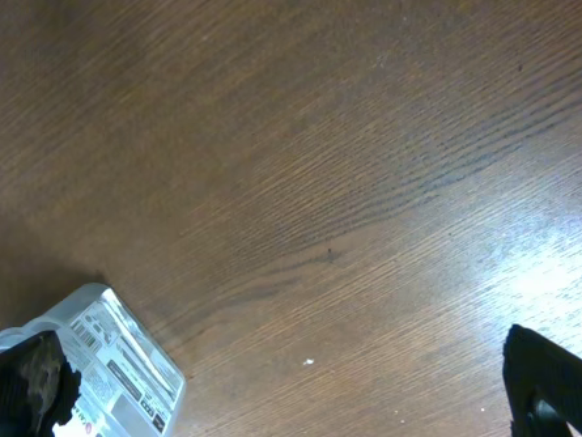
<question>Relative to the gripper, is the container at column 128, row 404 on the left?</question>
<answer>yes</answer>
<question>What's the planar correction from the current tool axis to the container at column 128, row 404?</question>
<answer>You'd move 8.4cm left and 14.5cm down.</answer>
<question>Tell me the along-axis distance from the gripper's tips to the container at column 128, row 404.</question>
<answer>Looks like 10.6cm.</answer>
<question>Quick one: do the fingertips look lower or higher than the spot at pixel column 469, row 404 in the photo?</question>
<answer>In the photo, the fingertips appear higher than the spot at pixel column 469, row 404.</answer>
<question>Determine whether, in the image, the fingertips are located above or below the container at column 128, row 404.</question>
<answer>The fingertips appear above the container at column 128, row 404 in the image.</answer>
